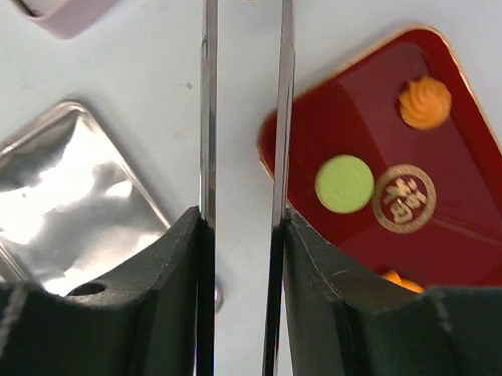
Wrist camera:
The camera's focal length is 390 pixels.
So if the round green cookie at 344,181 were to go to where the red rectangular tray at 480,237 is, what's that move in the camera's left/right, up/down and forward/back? right 0.124 m, down 0.048 m, forward 0.031 m
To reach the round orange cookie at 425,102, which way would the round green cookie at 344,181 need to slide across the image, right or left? right
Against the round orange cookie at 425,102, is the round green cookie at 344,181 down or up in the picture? down
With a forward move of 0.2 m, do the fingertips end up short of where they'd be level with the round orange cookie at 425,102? nope
